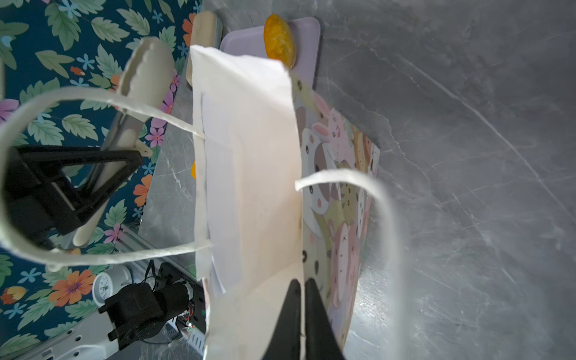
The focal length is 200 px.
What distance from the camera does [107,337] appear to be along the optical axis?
1.040ft

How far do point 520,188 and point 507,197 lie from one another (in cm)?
1.8

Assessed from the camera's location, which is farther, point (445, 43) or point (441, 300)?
point (445, 43)

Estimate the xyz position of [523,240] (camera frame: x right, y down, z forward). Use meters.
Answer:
(0.296, 0.084, 0.269)

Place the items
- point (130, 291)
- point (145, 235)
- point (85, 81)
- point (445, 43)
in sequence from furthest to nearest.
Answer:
point (145, 235), point (85, 81), point (130, 291), point (445, 43)

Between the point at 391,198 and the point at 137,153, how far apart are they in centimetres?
35.3

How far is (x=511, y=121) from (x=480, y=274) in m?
0.21

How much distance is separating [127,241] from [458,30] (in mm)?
900

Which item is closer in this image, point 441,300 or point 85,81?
point 441,300

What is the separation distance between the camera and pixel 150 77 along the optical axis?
0.728 ft

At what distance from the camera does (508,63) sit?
0.30 m

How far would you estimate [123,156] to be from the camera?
21.1 cm

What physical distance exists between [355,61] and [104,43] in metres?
0.59

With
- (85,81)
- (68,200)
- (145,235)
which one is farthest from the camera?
(145,235)

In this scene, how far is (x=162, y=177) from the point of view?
0.56m

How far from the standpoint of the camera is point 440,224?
30.7 centimetres

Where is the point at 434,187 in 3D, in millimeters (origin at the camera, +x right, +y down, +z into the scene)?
(206, 20, 315)

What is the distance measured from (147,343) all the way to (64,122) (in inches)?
20.72

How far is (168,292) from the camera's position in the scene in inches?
16.73

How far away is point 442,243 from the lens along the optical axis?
0.30 meters

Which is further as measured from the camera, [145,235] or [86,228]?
[145,235]

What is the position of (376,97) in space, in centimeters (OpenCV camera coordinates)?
(13.4, -12.8, 36.4)

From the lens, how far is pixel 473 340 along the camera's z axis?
277 millimetres
